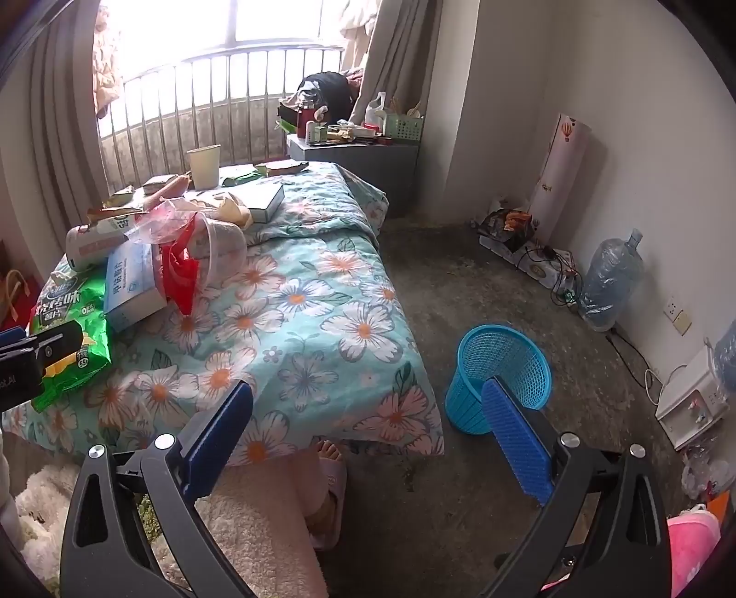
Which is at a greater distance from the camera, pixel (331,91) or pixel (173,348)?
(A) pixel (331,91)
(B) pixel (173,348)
(A)
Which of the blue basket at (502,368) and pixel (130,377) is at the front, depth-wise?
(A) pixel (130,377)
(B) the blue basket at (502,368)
(A)
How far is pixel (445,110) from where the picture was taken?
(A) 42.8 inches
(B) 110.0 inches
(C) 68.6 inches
(A)
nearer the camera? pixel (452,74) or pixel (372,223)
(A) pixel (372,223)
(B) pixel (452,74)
(A)
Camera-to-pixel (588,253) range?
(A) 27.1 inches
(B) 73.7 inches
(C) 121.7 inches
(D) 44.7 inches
(D)
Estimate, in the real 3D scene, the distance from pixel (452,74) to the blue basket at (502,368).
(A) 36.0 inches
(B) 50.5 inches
(B)
